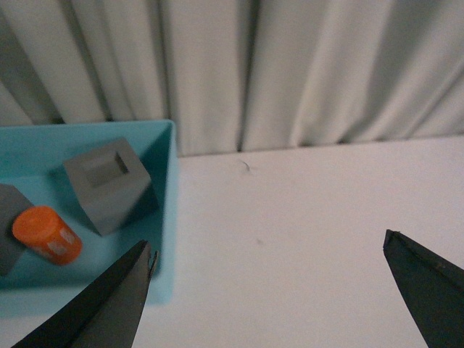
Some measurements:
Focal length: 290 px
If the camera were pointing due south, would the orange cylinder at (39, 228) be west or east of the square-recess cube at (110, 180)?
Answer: east
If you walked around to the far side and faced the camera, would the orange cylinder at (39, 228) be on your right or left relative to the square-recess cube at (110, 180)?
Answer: right
